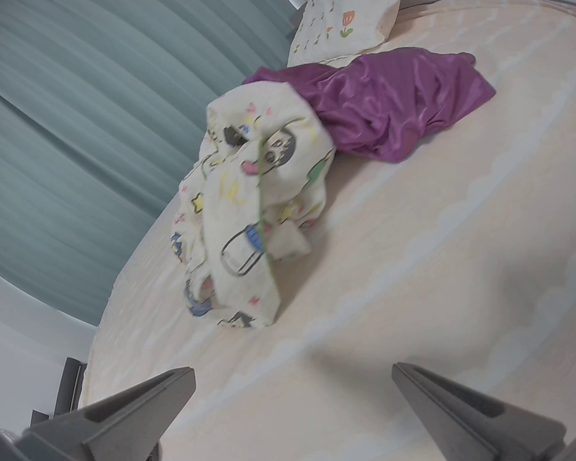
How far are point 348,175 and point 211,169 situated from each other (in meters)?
0.137

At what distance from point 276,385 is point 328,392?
41 mm

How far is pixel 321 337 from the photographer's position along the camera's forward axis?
128 millimetres

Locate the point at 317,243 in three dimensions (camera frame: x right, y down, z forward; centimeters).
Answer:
(2.5, 1.1, 18.2)

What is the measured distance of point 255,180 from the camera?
0.150 m

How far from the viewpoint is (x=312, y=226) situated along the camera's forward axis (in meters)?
0.200

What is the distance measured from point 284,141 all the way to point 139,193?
156.2cm

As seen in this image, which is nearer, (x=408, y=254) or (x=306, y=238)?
(x=408, y=254)

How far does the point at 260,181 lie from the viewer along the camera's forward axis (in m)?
0.152

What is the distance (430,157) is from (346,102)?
9.0 cm

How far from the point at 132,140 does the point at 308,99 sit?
4.818 feet

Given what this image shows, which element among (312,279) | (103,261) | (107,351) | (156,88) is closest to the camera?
(312,279)

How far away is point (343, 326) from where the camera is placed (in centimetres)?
12.3

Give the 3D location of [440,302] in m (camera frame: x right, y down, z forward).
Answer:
(0.080, 0.035, 0.095)

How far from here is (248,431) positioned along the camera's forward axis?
11.4 cm

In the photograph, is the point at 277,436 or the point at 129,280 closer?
the point at 277,436

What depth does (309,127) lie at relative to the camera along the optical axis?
157mm

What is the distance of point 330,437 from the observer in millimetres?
85

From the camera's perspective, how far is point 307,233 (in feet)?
0.652

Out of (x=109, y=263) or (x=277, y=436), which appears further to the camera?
(x=109, y=263)

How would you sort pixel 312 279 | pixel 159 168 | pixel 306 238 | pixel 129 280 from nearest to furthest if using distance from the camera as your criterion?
pixel 312 279, pixel 306 238, pixel 129 280, pixel 159 168

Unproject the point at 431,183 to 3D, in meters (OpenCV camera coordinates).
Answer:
(0.104, -0.037, 0.141)

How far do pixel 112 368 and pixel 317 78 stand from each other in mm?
745
